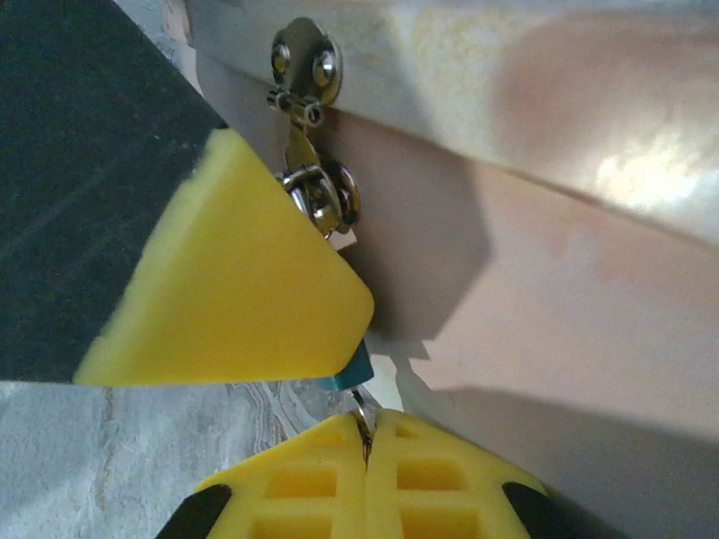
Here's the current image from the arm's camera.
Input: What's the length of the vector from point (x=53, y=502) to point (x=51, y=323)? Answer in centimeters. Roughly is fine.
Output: About 28 cm apart.
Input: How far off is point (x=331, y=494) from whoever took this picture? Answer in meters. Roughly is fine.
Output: It's about 0.07 m away.
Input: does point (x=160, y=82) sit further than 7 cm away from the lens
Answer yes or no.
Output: no
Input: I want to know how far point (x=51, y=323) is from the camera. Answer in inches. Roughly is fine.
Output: Estimated at 2 in.
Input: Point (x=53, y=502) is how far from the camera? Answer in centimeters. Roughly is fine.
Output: Looks like 25 cm.
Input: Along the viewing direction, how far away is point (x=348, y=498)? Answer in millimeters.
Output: Close to 61 mm.
